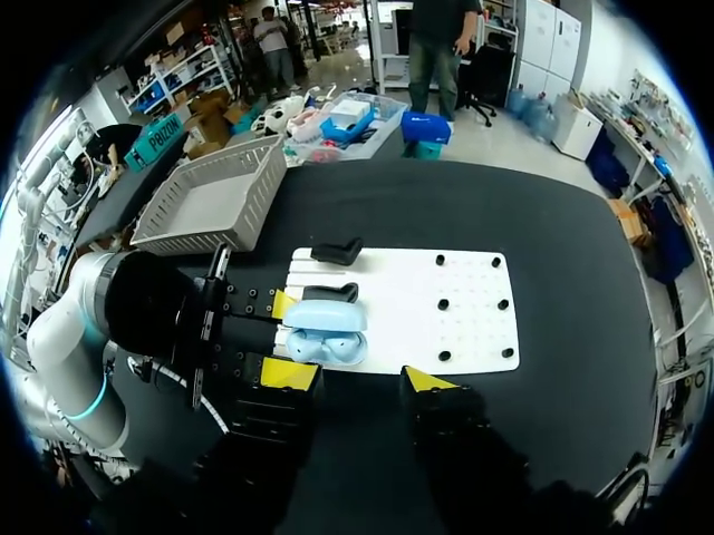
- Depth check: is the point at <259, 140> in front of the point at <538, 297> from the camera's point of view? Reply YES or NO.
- NO
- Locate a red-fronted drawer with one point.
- This image doesn't seem to have a red-fronted drawer in it.
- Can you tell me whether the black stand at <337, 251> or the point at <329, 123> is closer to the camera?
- The black stand at <337, 251>
